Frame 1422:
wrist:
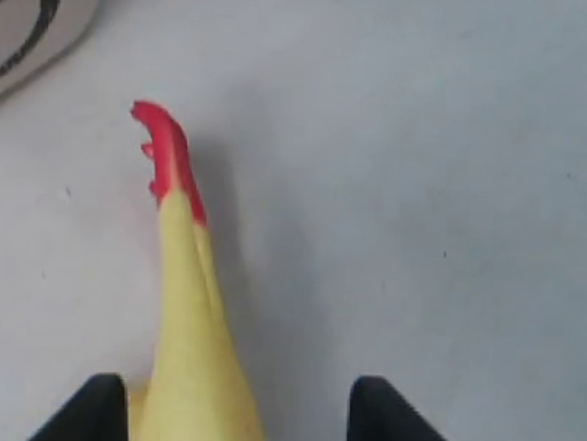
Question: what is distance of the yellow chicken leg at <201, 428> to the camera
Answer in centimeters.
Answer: Around 21.2 centimetres.

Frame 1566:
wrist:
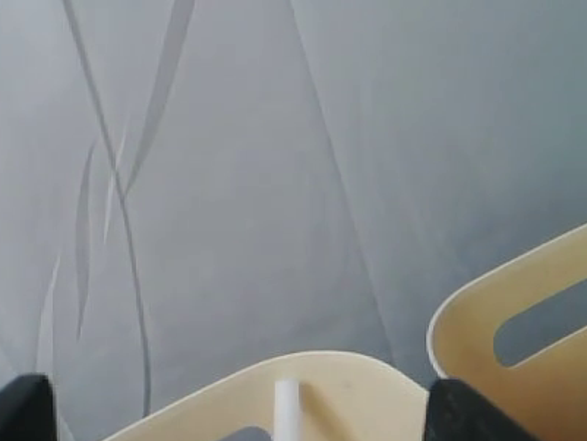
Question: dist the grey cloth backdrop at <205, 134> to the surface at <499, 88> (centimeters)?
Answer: Around 22.1 centimetres.

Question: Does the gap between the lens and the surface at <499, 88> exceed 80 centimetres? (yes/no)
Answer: No.

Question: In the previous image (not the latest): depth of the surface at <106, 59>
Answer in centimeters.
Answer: Around 33.9 centimetres.

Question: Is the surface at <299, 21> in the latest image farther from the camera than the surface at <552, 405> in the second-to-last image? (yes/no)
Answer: Yes.

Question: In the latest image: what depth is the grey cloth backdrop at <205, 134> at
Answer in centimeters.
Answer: Around 45.5 centimetres.

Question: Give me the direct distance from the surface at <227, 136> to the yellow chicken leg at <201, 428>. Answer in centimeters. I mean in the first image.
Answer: Around 16.8 centimetres.

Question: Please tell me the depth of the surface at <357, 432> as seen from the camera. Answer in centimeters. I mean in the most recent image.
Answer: Around 31.1 centimetres.

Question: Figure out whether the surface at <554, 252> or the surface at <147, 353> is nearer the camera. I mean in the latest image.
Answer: The surface at <554, 252>.

